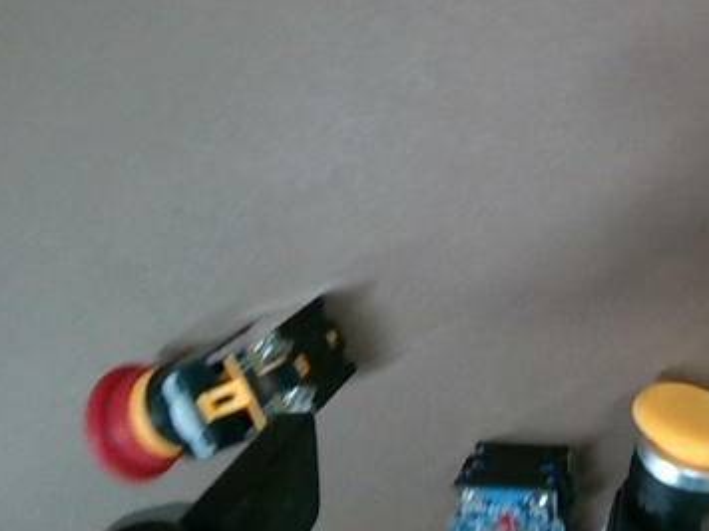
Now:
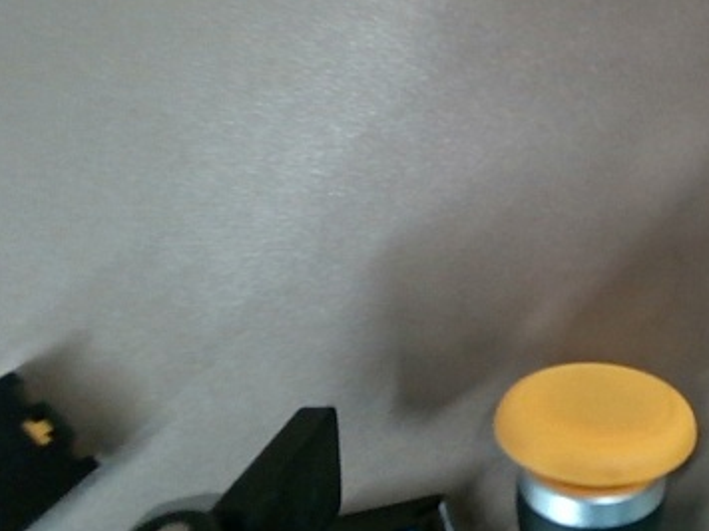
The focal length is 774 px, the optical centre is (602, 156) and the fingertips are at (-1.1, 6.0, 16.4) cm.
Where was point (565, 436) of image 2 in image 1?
[679, 429]
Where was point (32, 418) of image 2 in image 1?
[329, 329]
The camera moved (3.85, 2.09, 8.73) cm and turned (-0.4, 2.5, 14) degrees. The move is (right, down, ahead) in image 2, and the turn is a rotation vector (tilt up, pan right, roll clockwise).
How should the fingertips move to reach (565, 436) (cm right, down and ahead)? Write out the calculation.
Same point in image 1: (679, 429)
Lens distortion: small
Corrected for the turn = (679, 429) rotated by (0.4, -2.5, -14) degrees = (708, 399)
Disparity in x = 708 - 565 = 143 px
Pixels from centre = 708 - 602 = 106 px
Depth = (focal length × move right - pixels from centre × move ahead) / disparity = (774 × 3.85 - 106 × 8.73) / 143 = (2979.9 - 925.38) / 143 = 2054.52 / 143 = 14.4 cm
Right of the camera = (x - centre x) × depth / focal length = (565 - 602) × 14.4 / 774 = -0.7 cm
Down from the camera = (y - centre y) × depth / focal length = (436 - 156) × 14.4 / 774 = 5.2 cm
Offset = (right, down, depth) - fingertips = (-0.7, 5.2, 14.4) - (-1.1, 6.0, 16.4) = (0.4, -0.8, -2.0) cm
Between the fingers? yes
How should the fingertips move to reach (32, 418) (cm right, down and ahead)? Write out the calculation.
Same point in image 1: (329, 329)
Lens distortion: small
Corrected for the turn = (329, 329) rotated by (0.4, -2.5, -14) degrees = (342, 392)
Disparity in x = 342 - 32 = 310 px
Pixels from centre = 342 - 602 = -260 px
Depth = (focal length × move right - pixels from centre × move ahead) / disparity = (774 × 3.85 - (-260) × 8.73) / 310 = (2979.9 - (-2269.8)) / 310 = 5249.7 / 310 = 16.9 cm
Right of the camera ≈ -12.6 cm
Down from the camera ≈ 5.8 cm
Offset = (right, down, depth) - fingertips = (-12.6, 5.8, 16.9) - (-1.1, 6.0, 16.4) = (-11.5, -0.2, 0.5) cm
Between the fingers? no
